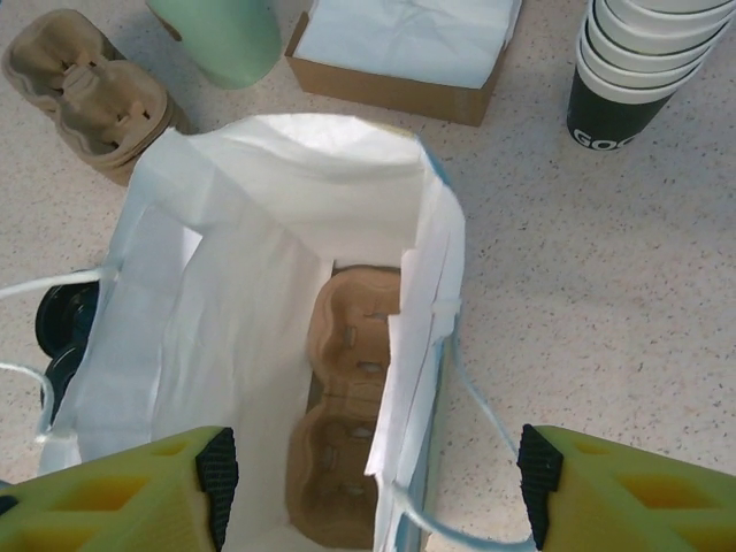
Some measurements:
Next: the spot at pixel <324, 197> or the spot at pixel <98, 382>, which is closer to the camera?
The spot at pixel <98, 382>, by the look of it.
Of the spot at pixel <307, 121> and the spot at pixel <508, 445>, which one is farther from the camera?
That's the spot at pixel <508, 445>.
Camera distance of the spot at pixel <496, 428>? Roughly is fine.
Approximately 0.38m.
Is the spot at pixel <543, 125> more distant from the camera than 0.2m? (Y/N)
Y
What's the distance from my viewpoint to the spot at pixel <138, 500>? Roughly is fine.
Maybe 0.06m.
